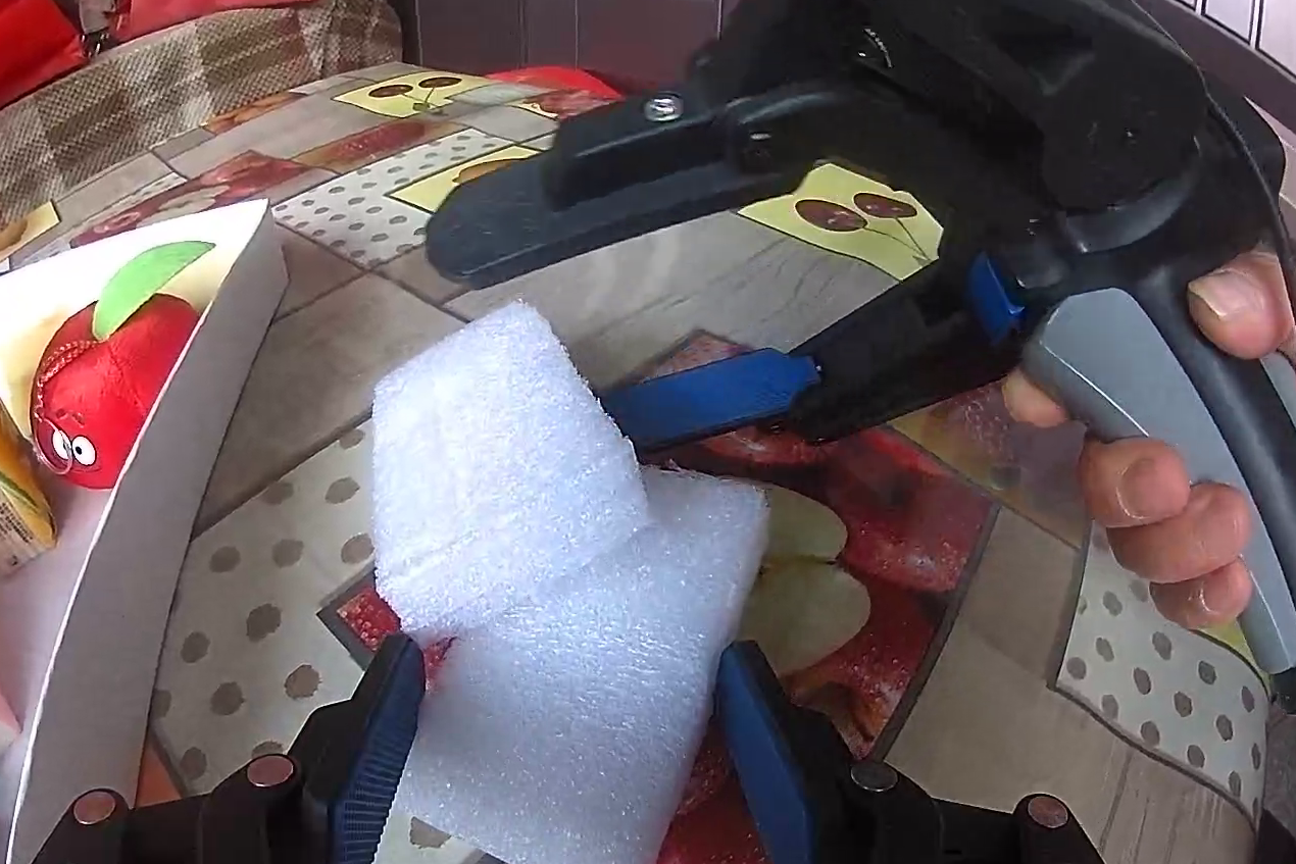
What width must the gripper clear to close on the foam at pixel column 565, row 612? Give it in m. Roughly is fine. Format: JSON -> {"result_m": 0.04}
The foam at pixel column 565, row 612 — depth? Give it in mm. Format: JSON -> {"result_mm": 112}
